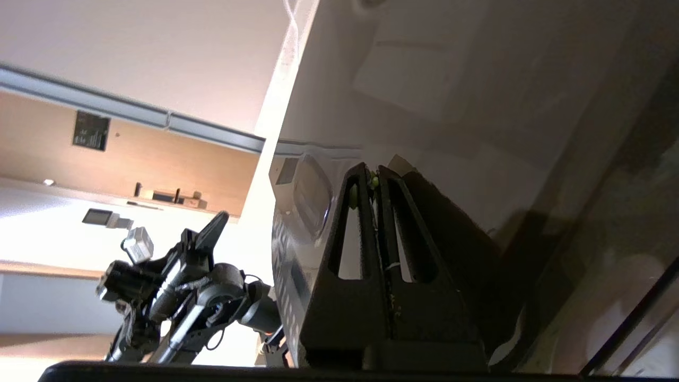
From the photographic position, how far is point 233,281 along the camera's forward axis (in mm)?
566

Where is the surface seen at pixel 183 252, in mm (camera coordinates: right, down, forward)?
(-252, 95, 545)

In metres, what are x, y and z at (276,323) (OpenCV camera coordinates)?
(-0.115, 0.236, 0.612)

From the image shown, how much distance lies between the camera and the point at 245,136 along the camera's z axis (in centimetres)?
115.6

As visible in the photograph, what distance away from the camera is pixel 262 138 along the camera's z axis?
3.827ft

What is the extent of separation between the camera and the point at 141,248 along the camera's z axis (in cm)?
55.4

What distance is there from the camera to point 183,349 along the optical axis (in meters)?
0.582

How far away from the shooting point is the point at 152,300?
1.856ft

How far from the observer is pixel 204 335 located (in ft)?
1.940

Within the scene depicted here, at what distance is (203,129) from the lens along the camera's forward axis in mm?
1107

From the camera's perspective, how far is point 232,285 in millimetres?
561

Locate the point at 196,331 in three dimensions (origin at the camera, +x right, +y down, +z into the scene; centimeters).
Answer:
(-24.8, 23.9, 58.2)
